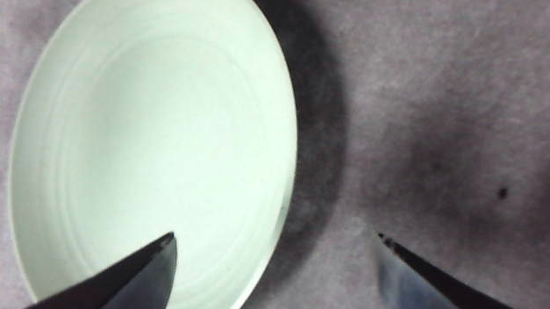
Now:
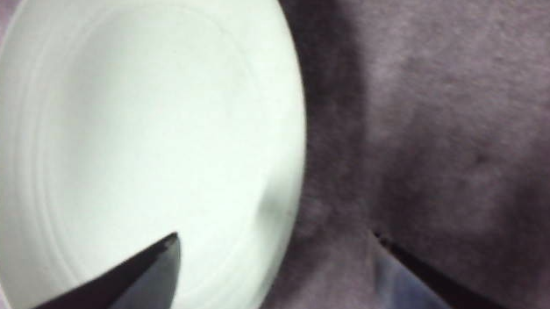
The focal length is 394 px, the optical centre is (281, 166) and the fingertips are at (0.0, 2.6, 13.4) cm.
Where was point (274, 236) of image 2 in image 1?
[270, 229]
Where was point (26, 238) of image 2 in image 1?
[48, 235]
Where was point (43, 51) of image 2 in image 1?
[72, 73]
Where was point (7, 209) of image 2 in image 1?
[31, 210]
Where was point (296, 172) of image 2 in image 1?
[288, 175]
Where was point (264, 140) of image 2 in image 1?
[262, 151]
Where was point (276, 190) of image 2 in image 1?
[273, 192]
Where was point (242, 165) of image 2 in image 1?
[243, 171]
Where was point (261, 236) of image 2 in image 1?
[259, 230]
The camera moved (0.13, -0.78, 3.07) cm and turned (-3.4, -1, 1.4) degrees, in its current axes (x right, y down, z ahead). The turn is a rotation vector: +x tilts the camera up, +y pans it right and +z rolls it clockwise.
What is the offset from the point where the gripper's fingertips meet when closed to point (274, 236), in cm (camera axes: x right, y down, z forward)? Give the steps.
Same point in image 1: (270, 229)
Lens distortion: small
Without the rotation = (270, 229) rotated by (3.4, 1, -1.4) degrees = (278, 205)
Parallax in y = 205 - 236 = -31 px
Pixels from centre = 205 - 166 = 39 px
Depth = (focal length × move down - pixels from centre × move ahead) / parallax = (394 × (-0.78) - 39 × 3.07) / (-31) = (-307.32 - 119.73) / (-31) = -427.05 / (-31) = 13.8 cm
Right of the camera = (x - centre x) × depth / focal length = (274 - 281) × 13.8 / 394 = -0.2 cm
Down from the camera = (y - centre y) × depth / focal length = (236 - 166) × 13.8 / 394 = 2.5 cm
From the fingertips = (right, down, depth) - fingertips = (-0.2, 2.5, 13.8) - (0.0, 2.6, 13.4) = (-0.2, -0.1, 0.4) cm
Between the fingers? yes
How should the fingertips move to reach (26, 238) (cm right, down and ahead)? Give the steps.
Same point in image 1: (48, 235)
Lens distortion: small
Without the rotation = (48, 235) rotated by (3.4, 1, -1.4) degrees = (61, 216)
Parallax in x = 61 - 26 = 35 px
Pixels from centre = 61 - 281 = -220 px
Depth = (focal length × move right - pixels from centre × move ahead) / parallax = (394 × 0.13 - (-220) × 3.07) / 35 = (51.22 - (-675.4)) / 35 = 726.62 / 35 = 20.8 cm
Right of the camera = (x - centre x) × depth / focal length = (26 - 281) × 20.8 / 394 = -13.5 cm
Down from the camera = (y - centre y) × depth / focal length = (238 - 166) × 20.8 / 394 = 3.8 cm
From the fingertips = (right, down, depth) - fingertips = (-13.5, 3.8, 20.8) - (0.0, 2.6, 13.4) = (-13.5, 1.2, 7.4) cm
Between the fingers? no
